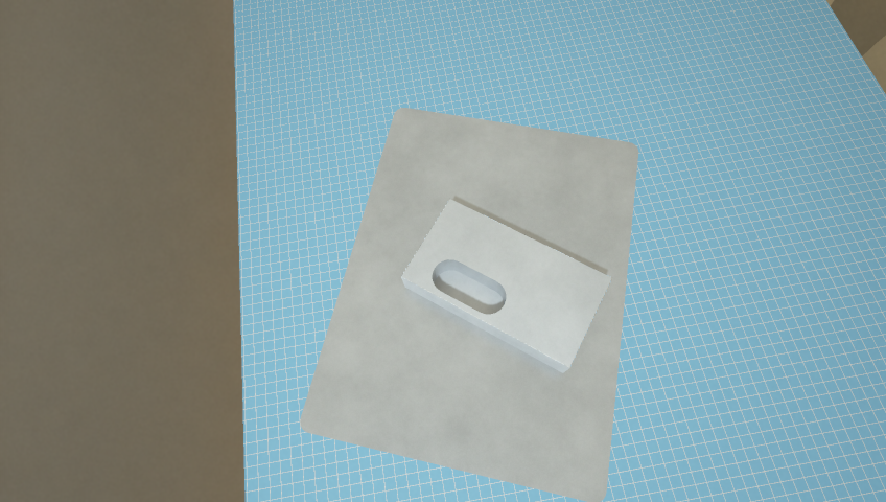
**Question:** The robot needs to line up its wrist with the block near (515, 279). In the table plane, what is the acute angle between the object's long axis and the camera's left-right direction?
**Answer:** ~30°.

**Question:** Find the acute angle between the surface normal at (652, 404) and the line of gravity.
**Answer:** ~0°.

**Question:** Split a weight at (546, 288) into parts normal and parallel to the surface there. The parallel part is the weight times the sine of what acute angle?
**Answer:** ~0°.

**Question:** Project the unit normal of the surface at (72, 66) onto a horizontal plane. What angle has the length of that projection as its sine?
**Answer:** ~90°.

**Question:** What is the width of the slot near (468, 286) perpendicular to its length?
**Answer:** ~29 mm.

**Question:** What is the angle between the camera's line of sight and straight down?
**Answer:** ~21°.

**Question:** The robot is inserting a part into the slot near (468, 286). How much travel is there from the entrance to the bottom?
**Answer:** ~27 mm.

